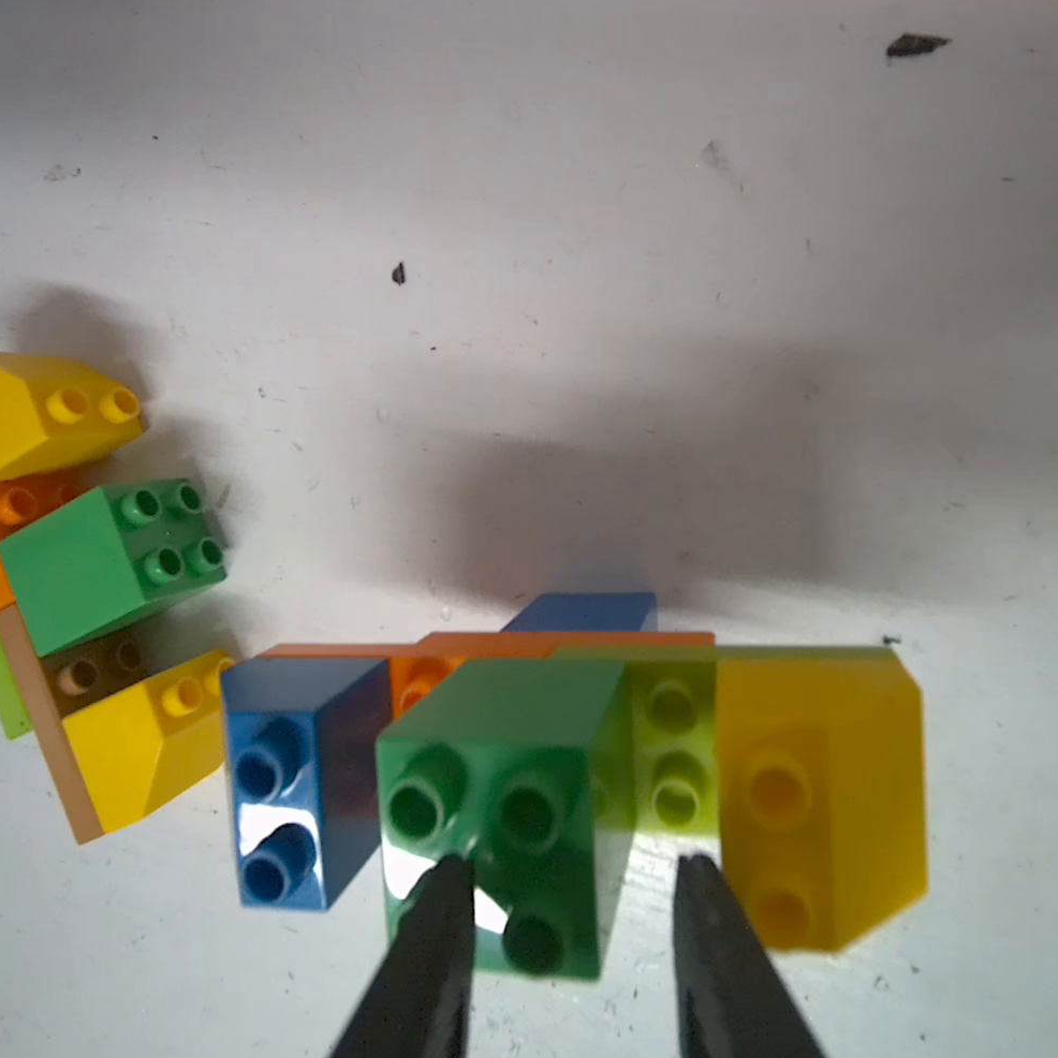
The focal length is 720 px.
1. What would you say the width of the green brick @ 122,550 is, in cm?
3.4 cm.
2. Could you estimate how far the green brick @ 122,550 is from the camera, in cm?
18.7 cm.
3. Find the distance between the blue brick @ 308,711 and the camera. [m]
0.113 m.
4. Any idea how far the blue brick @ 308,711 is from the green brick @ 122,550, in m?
0.106 m.
